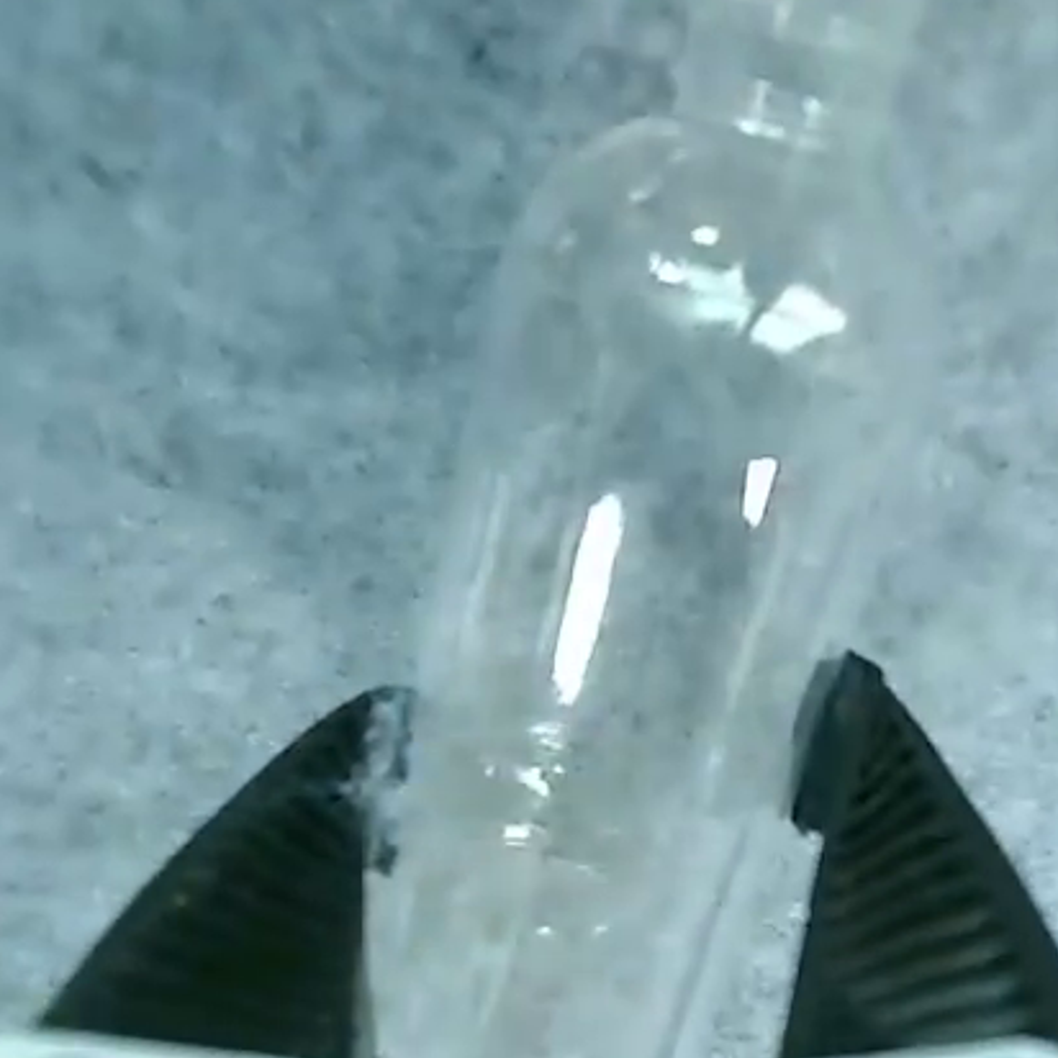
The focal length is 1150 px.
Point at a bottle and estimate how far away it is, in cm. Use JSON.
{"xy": [707, 340], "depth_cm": 11.5}
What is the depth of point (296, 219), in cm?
11.8
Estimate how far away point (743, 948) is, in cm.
14.5
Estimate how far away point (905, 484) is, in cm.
12.9
